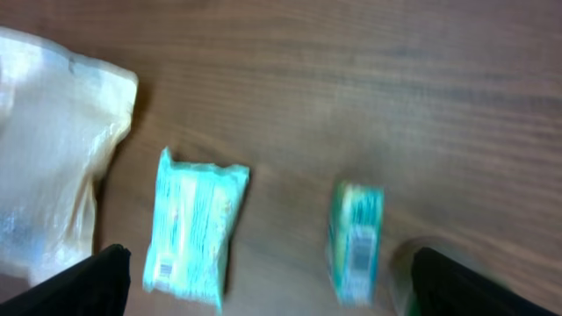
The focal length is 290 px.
- Guess how far the point at (83,89) is from the lens. [millimeters] Just the number.
= 258
- How do the point at (185,40) and the point at (440,298) compare, which is closer to the camera?
= point at (440,298)
- What's the distance to the point at (189,119) from the camera position? [millimeters] Just the number.
= 263
- From the camera's viewpoint, is the point at (130,235) closer in than the point at (390,140)? Yes or no?
= No.
- Depth of the point at (429,181) from the viewer? [millimeters] Just the number.
= 221
